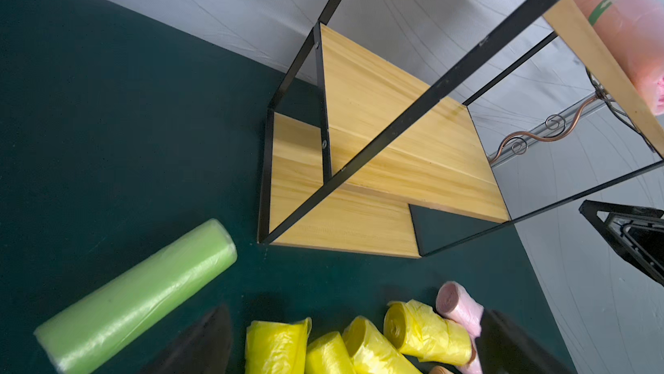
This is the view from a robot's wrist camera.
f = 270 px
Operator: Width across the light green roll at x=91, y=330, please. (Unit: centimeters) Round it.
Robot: about 5 cm
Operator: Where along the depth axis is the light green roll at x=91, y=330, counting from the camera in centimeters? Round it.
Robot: about 20 cm
